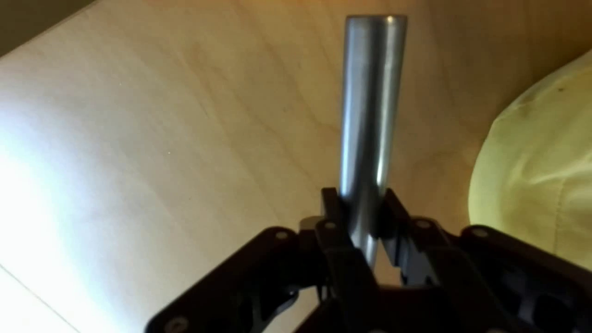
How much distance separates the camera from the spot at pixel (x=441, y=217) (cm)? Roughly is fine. 21 cm
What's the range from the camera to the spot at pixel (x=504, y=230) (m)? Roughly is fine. 0.18 m
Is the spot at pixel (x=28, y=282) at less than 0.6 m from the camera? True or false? true
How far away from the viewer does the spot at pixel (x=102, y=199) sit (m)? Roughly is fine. 0.23 m
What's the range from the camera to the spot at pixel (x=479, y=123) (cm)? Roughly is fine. 18 cm
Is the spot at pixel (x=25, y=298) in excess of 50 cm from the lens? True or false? false
